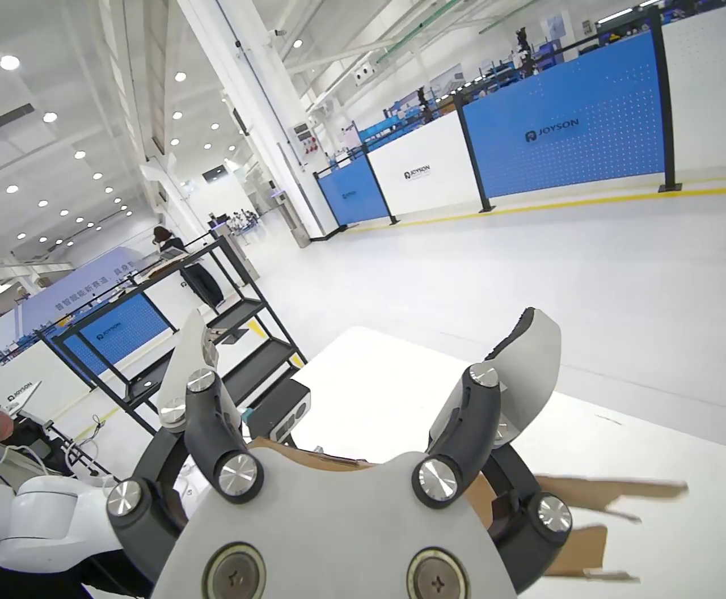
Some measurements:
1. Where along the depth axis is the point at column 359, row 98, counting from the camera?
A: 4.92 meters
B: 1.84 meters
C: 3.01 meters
A
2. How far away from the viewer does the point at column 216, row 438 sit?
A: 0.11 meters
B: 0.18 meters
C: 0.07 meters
C
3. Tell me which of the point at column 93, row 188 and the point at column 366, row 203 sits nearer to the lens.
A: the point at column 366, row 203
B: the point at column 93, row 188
A
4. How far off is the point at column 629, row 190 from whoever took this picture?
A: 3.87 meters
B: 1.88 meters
B
